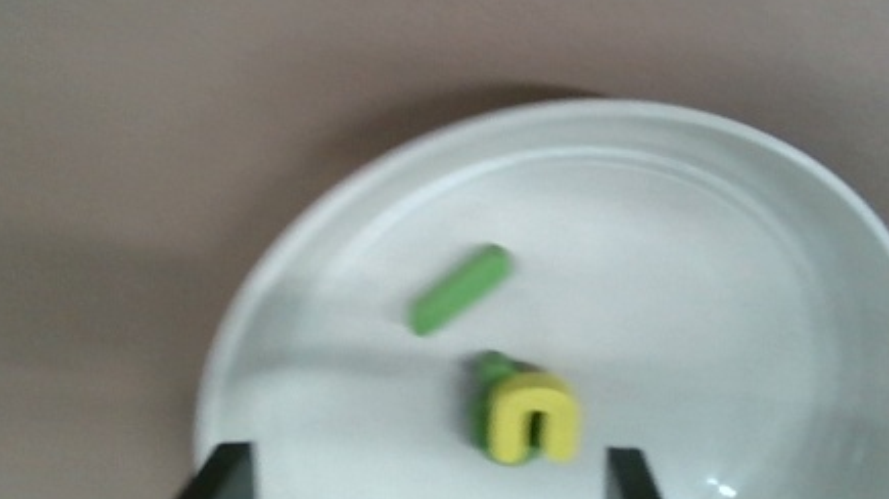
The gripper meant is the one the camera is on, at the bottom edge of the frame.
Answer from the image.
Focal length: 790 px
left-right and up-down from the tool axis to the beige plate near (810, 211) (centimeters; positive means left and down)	-9.5, -5.0
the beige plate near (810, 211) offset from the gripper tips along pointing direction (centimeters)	4.6
